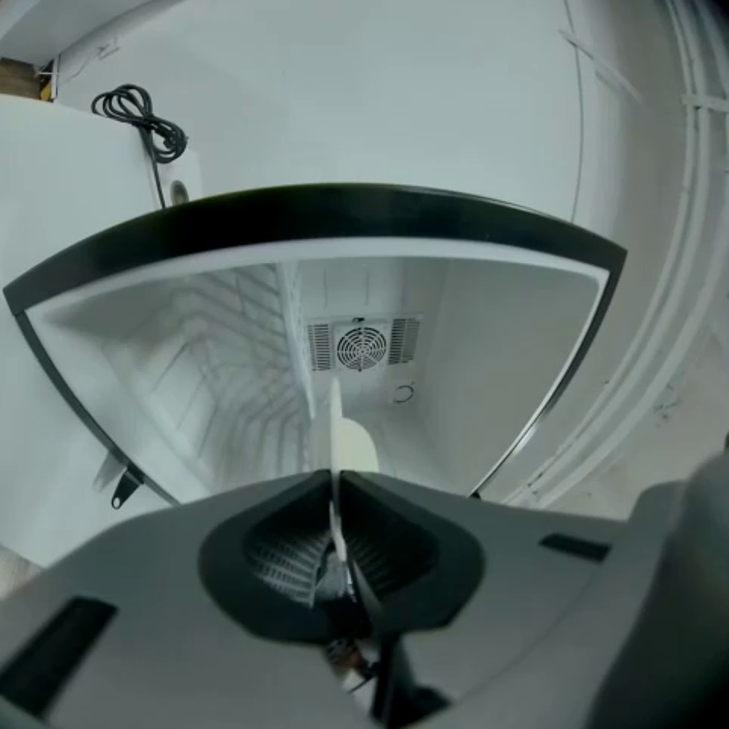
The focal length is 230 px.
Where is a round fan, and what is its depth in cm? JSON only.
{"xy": [365, 344], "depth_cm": 35.4}
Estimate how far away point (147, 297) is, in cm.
19.7
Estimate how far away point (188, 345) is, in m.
0.280
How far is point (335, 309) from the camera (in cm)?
32.3
